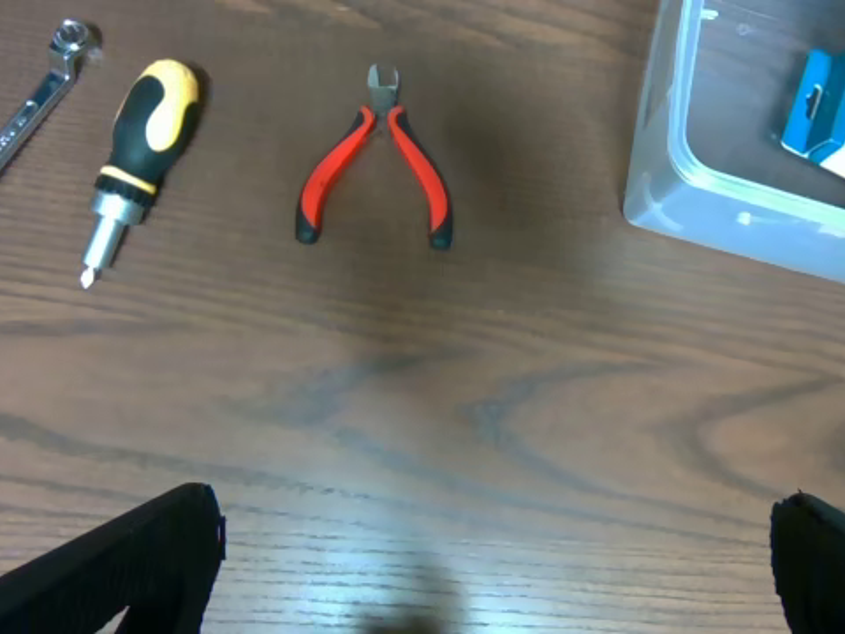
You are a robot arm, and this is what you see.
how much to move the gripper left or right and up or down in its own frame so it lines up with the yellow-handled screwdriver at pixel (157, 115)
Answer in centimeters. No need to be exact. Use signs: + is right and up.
[-17, 4]

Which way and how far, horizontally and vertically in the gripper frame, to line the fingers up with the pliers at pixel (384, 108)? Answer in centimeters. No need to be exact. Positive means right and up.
[-6, 4]

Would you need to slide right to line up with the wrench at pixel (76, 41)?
No

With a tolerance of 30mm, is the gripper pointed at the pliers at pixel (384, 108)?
No

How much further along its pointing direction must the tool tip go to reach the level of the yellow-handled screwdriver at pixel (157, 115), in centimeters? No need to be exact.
22

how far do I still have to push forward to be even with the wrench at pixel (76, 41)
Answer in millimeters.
257

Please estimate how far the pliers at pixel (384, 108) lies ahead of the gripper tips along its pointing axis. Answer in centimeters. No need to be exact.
27

